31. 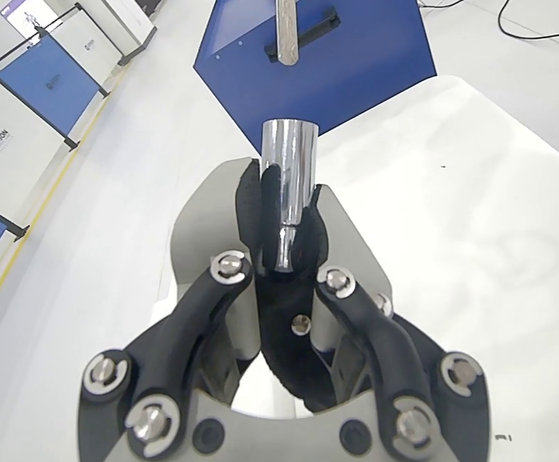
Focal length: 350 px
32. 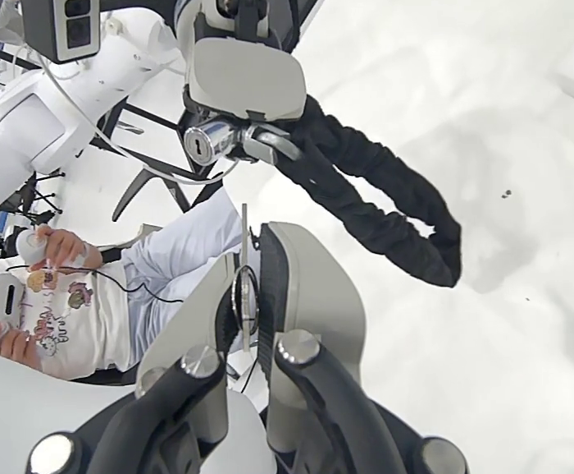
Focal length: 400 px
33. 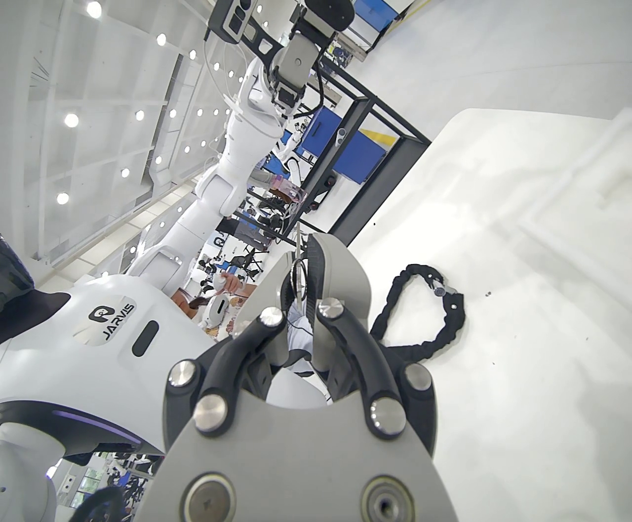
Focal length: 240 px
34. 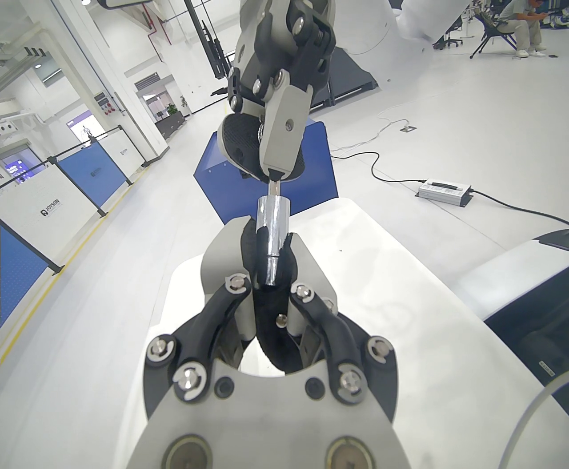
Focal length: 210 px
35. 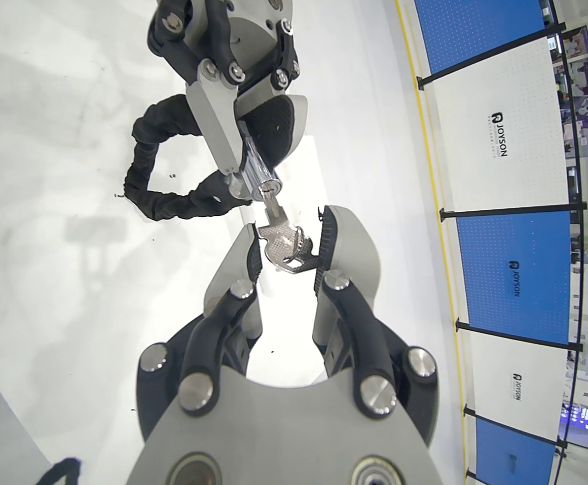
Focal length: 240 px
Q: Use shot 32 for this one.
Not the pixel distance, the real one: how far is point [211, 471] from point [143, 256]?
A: 658 mm.
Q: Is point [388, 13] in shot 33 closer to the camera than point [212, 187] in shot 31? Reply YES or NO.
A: NO.
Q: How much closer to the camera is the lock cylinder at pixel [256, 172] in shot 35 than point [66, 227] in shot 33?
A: 3369 mm.
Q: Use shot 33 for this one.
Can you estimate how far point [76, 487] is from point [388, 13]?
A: 9066 mm.
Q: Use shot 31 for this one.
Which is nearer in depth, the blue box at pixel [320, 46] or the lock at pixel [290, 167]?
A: The lock.
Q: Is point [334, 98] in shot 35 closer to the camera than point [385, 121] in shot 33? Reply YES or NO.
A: NO.
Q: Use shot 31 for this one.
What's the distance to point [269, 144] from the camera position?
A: 118 mm.
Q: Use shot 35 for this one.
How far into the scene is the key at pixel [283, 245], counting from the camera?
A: 128 mm.
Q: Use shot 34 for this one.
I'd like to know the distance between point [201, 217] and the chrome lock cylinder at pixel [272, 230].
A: 2300 mm.
